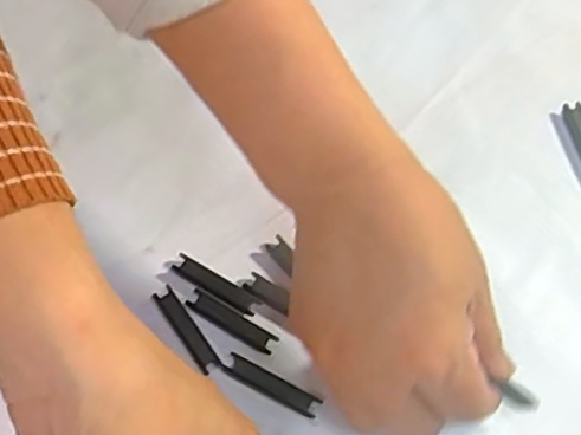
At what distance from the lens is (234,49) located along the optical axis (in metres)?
0.24

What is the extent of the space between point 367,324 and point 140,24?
135 mm

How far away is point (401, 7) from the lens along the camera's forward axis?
1.404 feet

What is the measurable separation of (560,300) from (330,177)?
0.16 metres

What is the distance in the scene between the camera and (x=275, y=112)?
245mm

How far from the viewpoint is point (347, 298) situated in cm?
25.4

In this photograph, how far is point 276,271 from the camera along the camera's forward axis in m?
0.35

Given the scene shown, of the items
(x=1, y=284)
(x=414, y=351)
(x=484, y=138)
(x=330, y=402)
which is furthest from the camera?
(x=484, y=138)

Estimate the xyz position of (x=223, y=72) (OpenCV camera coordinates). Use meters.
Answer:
(-0.024, -0.051, 0.247)

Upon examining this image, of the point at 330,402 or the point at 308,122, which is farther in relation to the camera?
the point at 330,402

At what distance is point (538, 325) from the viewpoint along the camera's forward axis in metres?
0.34

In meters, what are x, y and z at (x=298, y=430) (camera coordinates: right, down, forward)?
(0.004, 0.095, 0.311)

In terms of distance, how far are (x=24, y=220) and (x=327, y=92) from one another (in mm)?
109

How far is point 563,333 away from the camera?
341 mm

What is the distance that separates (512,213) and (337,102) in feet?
0.53

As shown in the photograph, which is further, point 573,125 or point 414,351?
point 573,125

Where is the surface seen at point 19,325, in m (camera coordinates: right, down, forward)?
(-0.085, 0.034, 0.218)

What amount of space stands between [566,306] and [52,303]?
0.25 metres

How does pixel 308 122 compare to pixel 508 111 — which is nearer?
pixel 308 122

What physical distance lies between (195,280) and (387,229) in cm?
12.5

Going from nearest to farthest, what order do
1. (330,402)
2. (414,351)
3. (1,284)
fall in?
(1,284) → (414,351) → (330,402)

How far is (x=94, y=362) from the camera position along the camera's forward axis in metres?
0.21

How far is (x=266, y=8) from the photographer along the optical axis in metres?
0.24
